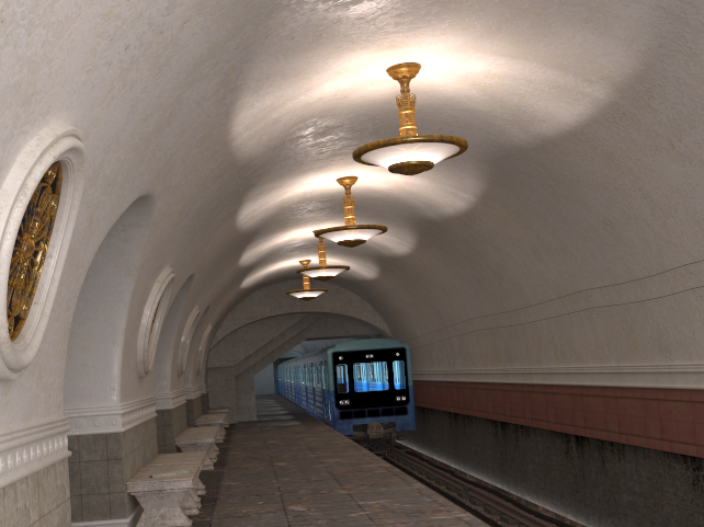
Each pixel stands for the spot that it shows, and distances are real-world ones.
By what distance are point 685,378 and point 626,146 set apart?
2.58 metres

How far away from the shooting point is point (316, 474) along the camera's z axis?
42.7 ft

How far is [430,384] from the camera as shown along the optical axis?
77.3 ft

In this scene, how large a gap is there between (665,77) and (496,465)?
1175 cm

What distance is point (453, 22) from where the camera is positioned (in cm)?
762

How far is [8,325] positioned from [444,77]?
5537 mm

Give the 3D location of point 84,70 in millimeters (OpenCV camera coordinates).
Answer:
(-1214, -877, 4400)

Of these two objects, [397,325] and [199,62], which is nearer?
[199,62]

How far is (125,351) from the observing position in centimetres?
897

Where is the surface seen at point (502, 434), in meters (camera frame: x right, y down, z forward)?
(2.70, 3.08, 17.54)

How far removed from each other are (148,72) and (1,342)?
1.89m

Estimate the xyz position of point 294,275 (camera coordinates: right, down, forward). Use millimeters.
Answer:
(-1565, 330, 26310)

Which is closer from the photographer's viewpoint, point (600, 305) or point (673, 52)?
point (673, 52)

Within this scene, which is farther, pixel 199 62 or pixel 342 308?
pixel 342 308

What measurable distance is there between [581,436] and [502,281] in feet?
9.43

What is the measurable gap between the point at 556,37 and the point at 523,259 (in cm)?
628

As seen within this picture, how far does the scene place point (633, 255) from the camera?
10464 millimetres

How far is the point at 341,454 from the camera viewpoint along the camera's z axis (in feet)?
52.4

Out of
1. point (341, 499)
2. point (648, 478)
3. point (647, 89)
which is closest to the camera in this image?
point (647, 89)

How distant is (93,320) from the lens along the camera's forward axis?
28.5 feet

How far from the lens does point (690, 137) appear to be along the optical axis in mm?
8071

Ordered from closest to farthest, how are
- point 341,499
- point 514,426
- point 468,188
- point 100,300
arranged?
point 100,300 → point 341,499 → point 468,188 → point 514,426

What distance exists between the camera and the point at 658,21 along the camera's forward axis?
6919 mm
